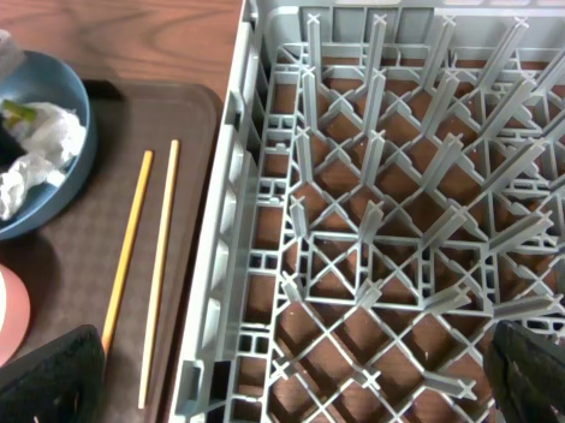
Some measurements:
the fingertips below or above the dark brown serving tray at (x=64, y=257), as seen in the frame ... Below
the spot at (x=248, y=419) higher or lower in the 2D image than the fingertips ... Lower
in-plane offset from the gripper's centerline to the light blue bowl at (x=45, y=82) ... Left: 0.250 metres / up: 0.030 metres
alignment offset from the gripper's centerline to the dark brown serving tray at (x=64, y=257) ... Left: 0.209 metres / down: 0.114 metres
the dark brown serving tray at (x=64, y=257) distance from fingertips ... 0.335 metres
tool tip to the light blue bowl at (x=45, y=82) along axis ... 0.340 metres
